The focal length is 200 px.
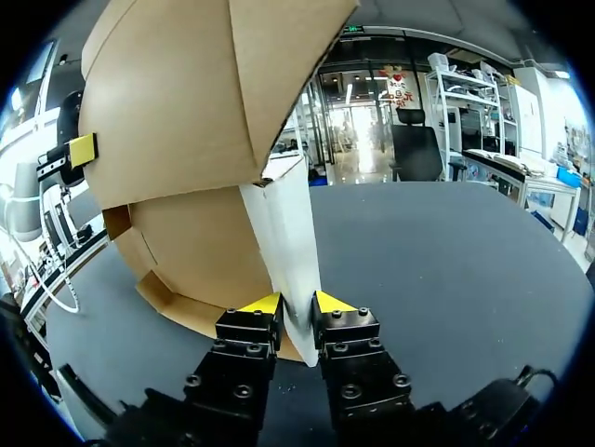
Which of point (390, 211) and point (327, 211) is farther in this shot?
point (327, 211)

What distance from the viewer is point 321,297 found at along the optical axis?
10.0cm

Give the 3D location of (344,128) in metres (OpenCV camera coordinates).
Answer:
(0.980, -2.084, 3.850)

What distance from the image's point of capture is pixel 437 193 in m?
0.357

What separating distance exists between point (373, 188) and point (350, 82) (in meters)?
4.202

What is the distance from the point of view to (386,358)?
0.056 meters

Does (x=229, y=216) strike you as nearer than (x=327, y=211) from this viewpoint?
Yes

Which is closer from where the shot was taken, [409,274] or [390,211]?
[409,274]

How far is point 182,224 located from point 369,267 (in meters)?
0.190

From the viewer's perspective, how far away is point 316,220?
0.341m

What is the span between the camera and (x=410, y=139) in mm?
1374

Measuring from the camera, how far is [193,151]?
0.067 metres

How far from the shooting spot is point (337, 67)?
10.327 ft

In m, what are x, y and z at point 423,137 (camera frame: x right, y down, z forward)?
(1.087, -0.755, 1.347)

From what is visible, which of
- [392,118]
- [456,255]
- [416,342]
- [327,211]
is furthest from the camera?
[392,118]

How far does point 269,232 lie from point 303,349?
83 mm

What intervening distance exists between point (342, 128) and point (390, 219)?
4.209m

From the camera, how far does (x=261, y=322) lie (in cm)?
7.5

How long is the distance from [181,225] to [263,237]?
99mm

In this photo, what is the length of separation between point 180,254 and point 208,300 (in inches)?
2.33

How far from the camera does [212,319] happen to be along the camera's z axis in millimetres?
165

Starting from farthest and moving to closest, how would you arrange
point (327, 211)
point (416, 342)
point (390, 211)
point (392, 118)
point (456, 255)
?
point (392, 118) > point (327, 211) > point (390, 211) > point (456, 255) > point (416, 342)

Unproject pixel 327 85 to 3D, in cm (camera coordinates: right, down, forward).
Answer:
(63.7, -312.5, 360.4)
